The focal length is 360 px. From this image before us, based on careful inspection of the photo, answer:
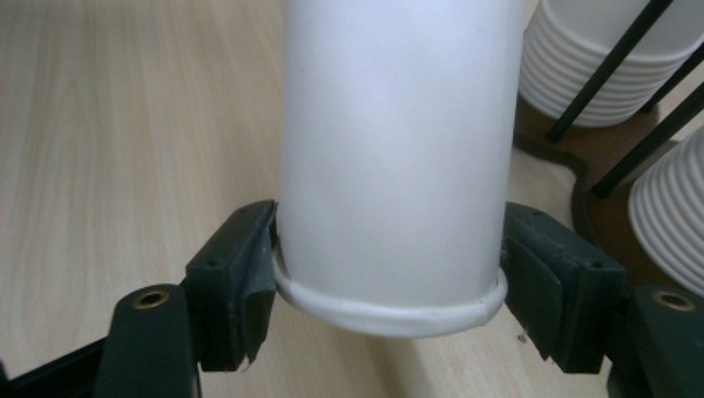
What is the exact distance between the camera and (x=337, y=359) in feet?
0.483

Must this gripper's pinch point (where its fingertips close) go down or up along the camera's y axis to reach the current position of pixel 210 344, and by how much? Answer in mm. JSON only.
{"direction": "down", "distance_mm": 21}

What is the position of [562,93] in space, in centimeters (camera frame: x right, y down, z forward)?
(11.0, -5.5, 18.7)

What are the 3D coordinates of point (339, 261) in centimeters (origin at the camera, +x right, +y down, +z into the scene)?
(-0.2, 1.2, 7.2)

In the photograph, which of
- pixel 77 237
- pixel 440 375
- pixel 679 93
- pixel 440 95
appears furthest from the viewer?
pixel 679 93

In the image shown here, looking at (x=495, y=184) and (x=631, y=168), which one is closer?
(x=495, y=184)

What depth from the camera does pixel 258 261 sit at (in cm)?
7.9

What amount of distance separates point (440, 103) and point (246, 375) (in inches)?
5.17

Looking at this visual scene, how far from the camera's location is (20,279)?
163 millimetres

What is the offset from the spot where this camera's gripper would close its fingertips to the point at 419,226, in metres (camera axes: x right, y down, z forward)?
(0.004, -0.001, -0.044)

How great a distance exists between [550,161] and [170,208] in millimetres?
205

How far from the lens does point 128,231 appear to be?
176 millimetres

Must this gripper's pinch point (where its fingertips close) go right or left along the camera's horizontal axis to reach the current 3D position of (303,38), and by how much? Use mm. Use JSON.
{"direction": "left", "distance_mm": 18}

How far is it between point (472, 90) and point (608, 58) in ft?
0.414

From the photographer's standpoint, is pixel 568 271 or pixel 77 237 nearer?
pixel 568 271

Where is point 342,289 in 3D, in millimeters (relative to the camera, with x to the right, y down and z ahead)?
(-2, 18, 72)

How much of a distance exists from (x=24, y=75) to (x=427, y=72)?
28.8 centimetres

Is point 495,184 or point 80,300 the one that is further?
point 80,300

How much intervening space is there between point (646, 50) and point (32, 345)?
0.957 feet

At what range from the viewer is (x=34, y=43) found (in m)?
0.249

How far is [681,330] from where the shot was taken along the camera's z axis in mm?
53

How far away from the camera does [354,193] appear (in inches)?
2.73

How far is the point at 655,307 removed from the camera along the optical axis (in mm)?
58

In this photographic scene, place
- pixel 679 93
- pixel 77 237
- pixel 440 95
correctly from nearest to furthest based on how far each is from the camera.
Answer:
1. pixel 440 95
2. pixel 77 237
3. pixel 679 93

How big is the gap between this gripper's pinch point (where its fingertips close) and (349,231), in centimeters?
4.3

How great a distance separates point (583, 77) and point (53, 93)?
11.99 inches

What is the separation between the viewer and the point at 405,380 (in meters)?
0.144
